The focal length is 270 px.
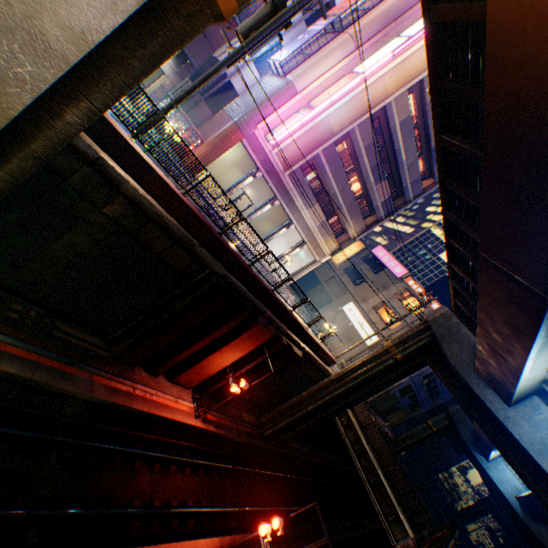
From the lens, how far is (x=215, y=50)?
15.0 m

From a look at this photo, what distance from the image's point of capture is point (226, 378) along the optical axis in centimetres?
1531

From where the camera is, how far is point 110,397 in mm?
11016

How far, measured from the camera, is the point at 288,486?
68.9 ft

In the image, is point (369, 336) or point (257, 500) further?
point (369, 336)

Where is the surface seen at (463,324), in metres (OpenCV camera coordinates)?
(11.58, 3.11, 16.73)

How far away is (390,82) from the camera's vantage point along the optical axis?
64.1 feet

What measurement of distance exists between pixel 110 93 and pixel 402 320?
106 ft

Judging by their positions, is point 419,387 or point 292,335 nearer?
point 292,335

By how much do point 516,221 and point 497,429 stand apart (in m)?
14.1

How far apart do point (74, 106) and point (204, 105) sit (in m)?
18.7

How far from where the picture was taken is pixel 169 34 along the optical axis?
525 centimetres

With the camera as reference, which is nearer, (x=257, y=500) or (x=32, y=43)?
(x=32, y=43)

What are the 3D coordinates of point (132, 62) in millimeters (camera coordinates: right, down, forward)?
(-2764, -4116, 5344)

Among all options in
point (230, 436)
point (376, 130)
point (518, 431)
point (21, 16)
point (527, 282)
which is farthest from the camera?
point (376, 130)

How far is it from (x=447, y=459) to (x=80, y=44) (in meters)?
85.8

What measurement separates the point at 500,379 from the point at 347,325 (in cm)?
2121

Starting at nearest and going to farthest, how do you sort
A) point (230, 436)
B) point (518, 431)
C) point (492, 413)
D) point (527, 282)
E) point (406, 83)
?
point (527, 282)
point (518, 431)
point (492, 413)
point (230, 436)
point (406, 83)

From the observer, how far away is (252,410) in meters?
20.4

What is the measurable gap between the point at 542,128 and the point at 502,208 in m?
2.19

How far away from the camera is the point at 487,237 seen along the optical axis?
738cm

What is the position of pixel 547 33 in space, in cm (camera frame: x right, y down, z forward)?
(367, -322, 368)

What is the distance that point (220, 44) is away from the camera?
588 inches
